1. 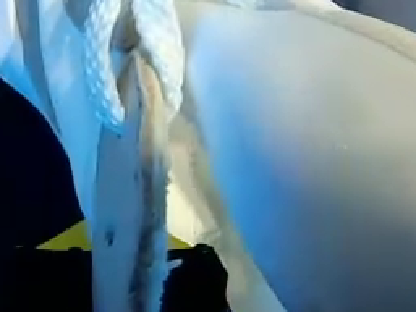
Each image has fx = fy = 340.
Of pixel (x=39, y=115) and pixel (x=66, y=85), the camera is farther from pixel (x=39, y=115).
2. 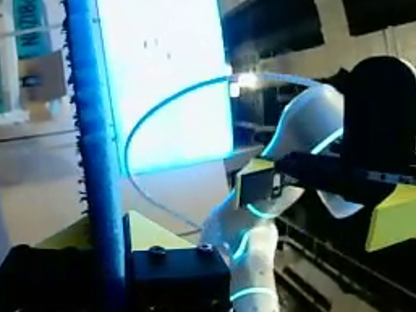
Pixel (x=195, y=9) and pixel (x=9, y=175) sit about 1.567 m from each other.
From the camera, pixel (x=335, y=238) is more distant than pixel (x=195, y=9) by 4.089 m.
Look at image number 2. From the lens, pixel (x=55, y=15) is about 2.133 m away.
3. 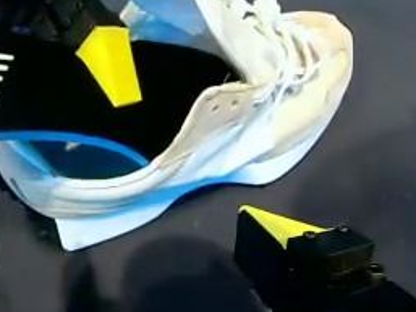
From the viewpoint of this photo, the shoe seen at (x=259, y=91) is 0.188 m away.
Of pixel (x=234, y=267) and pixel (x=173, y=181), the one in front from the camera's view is pixel (x=173, y=181).
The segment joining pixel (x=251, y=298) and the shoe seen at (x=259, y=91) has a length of 0.142 m.
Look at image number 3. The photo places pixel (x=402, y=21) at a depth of 0.349 m.
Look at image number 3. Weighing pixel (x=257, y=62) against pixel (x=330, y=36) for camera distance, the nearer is pixel (x=257, y=62).
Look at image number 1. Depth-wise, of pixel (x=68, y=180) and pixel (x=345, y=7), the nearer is pixel (x=68, y=180).
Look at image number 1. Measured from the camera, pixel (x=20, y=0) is 0.095 m away.
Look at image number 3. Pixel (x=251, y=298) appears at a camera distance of 0.229 m.
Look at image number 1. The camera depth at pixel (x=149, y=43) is 0.076 m.
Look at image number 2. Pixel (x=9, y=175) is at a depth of 1.963 m.
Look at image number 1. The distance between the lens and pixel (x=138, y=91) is 0.075 m.
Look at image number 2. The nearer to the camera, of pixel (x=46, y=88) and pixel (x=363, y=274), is pixel (x=46, y=88).
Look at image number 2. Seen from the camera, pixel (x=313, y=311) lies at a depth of 6.522 m.
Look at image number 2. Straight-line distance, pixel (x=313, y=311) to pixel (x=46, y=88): 6.905 m.
